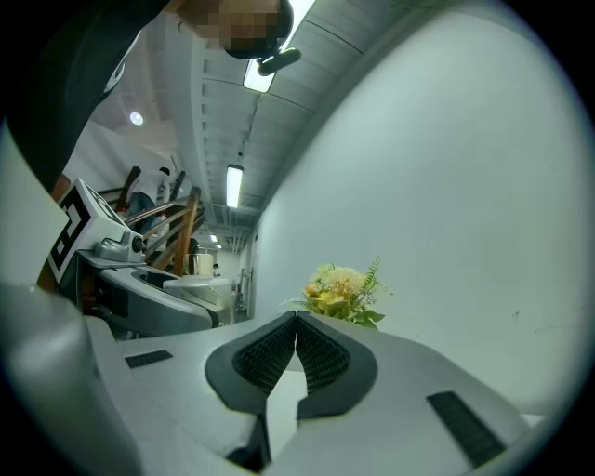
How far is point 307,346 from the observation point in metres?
0.09

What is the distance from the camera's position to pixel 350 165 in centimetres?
62.4

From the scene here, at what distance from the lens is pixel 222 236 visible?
336.6 centimetres

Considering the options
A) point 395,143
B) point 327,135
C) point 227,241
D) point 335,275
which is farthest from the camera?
point 227,241

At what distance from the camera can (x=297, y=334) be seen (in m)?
0.10

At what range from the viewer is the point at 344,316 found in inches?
8.17

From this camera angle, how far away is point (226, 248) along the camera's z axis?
3.38 metres

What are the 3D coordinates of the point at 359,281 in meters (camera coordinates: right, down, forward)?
(0.109, 0.077, 0.231)

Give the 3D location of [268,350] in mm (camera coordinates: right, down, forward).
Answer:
(-18, 68, 70)

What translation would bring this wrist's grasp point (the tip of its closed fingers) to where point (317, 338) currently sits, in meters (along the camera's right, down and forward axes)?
(0.020, 0.012, -0.028)

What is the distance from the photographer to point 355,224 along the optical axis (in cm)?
56.0

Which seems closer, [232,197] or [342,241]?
[342,241]

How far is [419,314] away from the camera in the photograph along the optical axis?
0.28m

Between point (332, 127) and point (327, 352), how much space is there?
1.16 metres

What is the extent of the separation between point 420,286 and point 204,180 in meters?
2.92

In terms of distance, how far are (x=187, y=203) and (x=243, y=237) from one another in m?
1.70

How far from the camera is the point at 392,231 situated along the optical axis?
40.3cm

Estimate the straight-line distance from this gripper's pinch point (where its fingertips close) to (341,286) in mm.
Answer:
145

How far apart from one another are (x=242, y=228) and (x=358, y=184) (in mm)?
3330

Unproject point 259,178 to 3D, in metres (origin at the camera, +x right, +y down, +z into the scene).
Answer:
(-0.679, -1.079, 2.358)

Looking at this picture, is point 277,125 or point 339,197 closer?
point 339,197

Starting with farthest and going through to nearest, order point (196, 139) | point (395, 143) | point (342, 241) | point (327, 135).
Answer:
point (196, 139)
point (327, 135)
point (342, 241)
point (395, 143)

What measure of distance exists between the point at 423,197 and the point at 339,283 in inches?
14.18

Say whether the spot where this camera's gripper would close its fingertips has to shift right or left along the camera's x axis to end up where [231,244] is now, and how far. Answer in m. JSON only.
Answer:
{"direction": "left", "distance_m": 1.695}

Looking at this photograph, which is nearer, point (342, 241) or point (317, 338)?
point (317, 338)

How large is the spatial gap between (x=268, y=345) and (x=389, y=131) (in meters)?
0.71

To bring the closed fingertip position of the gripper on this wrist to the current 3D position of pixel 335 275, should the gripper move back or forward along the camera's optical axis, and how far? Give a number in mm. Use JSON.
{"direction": "forward", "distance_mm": 133}
